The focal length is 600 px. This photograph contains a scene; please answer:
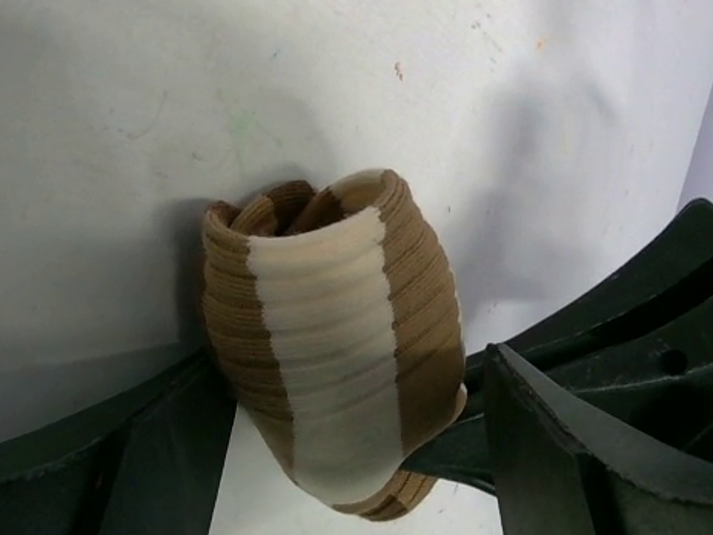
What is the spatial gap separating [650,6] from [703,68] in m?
0.244

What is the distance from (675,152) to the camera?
1.872ft

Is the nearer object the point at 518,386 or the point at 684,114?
the point at 518,386

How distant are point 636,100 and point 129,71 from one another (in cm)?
38.6

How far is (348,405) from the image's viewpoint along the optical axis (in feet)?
0.429

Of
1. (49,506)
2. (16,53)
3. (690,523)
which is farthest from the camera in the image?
(16,53)

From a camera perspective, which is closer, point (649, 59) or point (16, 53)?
point (16, 53)

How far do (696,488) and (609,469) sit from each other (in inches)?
0.43

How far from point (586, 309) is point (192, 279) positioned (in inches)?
4.49

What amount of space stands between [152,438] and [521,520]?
0.214 ft

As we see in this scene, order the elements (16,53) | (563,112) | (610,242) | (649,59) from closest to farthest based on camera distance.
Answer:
(16,53), (563,112), (649,59), (610,242)

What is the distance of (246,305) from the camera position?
4.76 inches

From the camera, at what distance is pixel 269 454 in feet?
0.585

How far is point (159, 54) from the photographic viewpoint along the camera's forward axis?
11.9 cm

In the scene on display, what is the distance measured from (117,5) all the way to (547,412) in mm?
103

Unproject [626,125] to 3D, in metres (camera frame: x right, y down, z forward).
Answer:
(0.183, -0.096, 0.400)

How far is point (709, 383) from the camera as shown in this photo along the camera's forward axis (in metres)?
0.161

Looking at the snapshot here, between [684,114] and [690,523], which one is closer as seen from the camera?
[690,523]

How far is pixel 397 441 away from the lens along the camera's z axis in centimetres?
14.1

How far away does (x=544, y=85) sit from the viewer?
0.273 meters

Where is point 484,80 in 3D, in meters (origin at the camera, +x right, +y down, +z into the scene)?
(0.048, -0.070, 0.225)

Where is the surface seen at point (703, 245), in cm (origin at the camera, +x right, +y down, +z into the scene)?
(10.3, -0.7, 17.3)

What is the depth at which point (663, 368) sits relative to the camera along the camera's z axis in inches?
6.32
